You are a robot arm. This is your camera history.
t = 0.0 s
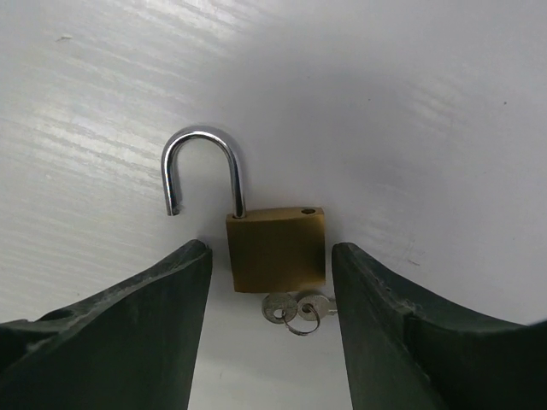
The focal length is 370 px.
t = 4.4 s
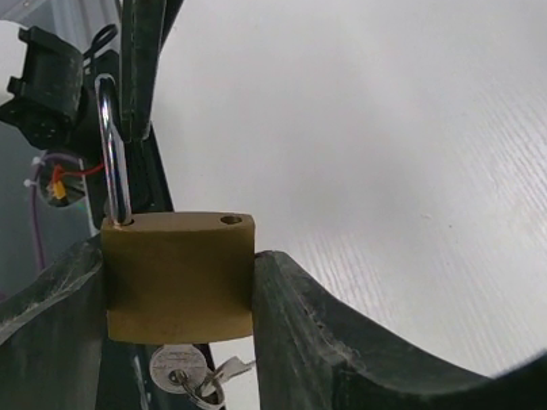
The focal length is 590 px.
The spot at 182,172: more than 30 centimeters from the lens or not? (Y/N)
Y
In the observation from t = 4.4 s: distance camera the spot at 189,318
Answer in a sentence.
It's 14.3 centimeters away.
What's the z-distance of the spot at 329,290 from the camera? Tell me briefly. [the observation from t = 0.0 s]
Estimated at 16.0 centimeters.
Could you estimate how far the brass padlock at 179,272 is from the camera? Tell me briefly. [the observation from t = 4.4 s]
13.7 centimeters or so.
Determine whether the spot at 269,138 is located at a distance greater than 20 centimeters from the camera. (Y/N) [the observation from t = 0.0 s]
N
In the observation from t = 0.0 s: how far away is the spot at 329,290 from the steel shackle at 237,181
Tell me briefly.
6.3 centimeters or so.
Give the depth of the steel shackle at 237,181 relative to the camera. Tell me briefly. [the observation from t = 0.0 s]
About 14.0 centimeters.
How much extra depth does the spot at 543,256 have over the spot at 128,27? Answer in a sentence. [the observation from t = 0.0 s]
The spot at 543,256 is 3.9 centimeters farther back.
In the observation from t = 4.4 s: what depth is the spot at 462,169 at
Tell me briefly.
Looks like 43.2 centimeters.
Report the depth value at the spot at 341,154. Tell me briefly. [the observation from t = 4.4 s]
Estimated at 47.6 centimeters.
